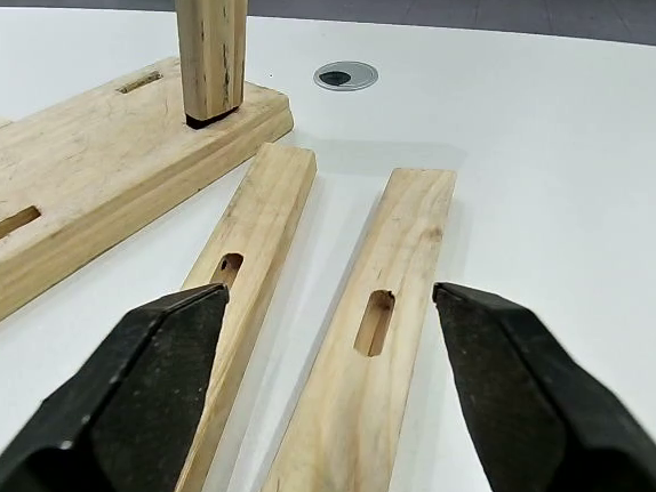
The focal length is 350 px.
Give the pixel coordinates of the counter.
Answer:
(565, 147)

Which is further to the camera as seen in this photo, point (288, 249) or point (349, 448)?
point (288, 249)

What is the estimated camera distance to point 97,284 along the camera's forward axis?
0.187m

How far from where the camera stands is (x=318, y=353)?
0.473 ft

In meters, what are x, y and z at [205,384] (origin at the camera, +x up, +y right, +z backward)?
(-0.034, -0.031, -0.085)

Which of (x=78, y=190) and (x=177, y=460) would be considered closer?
(x=177, y=460)

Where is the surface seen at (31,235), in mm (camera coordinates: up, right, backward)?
(5, -153, -182)

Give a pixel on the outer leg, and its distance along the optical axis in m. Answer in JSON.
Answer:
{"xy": [412, 227], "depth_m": 0.187}

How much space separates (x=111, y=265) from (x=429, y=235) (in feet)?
0.576

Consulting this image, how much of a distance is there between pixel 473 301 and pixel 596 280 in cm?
15.6

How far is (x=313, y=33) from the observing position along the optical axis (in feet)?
1.317

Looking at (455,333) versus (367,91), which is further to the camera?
(367,91)

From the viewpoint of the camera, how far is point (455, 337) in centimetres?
8.6

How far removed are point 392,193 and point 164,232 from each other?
139mm

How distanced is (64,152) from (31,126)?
5.8cm

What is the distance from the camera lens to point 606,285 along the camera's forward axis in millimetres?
182

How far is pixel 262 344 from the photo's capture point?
163mm

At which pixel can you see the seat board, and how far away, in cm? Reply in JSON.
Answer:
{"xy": [86, 171], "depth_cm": 21.9}

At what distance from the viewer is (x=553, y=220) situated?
8.26 inches

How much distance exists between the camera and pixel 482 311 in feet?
0.229
